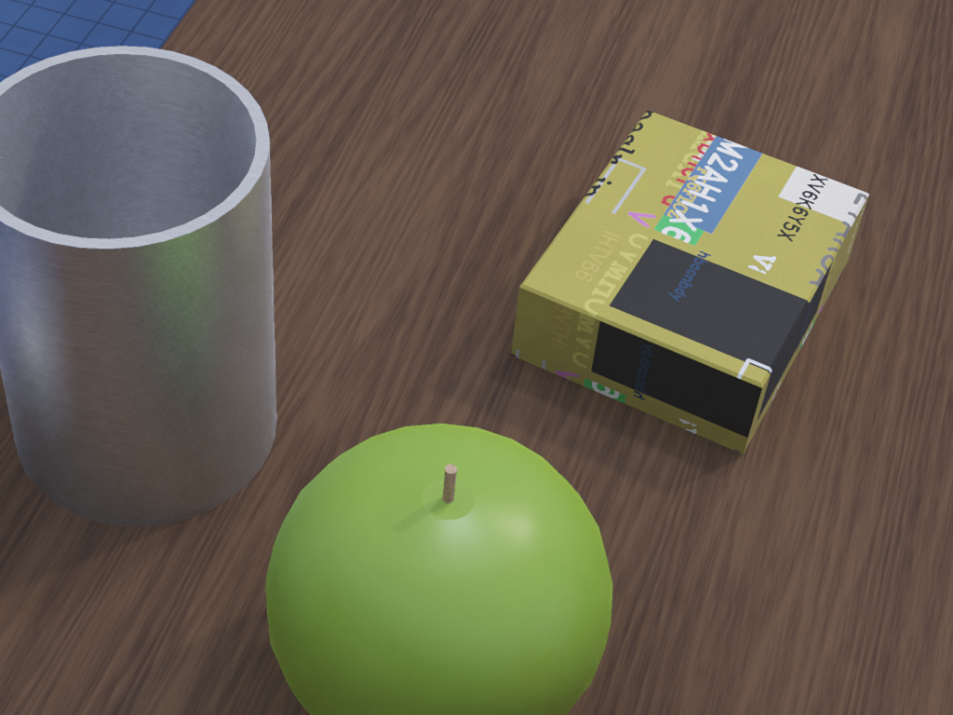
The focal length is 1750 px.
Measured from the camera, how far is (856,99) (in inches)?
23.15

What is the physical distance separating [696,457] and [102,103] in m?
0.183

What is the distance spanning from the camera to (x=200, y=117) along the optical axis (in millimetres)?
430

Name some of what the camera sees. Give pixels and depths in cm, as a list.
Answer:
- box [689,278]: 48.3 cm

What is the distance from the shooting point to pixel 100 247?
0.377 meters

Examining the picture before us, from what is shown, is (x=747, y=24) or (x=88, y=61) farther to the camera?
(x=747, y=24)

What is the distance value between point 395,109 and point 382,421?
132 mm

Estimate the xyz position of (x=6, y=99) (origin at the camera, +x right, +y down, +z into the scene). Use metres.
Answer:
(-0.110, -0.061, 0.410)

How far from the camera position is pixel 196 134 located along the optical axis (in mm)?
435

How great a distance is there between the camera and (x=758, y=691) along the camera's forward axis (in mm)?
430

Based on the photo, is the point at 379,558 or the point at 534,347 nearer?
the point at 379,558

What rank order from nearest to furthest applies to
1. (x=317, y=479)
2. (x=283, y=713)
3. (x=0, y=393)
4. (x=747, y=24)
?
(x=317, y=479) < (x=283, y=713) < (x=0, y=393) < (x=747, y=24)

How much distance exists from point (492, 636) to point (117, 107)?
0.166 m

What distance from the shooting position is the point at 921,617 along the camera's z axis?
1.470 feet

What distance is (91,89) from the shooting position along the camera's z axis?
42.7cm

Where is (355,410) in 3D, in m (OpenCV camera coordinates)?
(-0.033, 0.014, 0.482)

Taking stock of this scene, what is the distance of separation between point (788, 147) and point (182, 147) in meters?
0.218

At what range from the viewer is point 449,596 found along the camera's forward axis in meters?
0.361
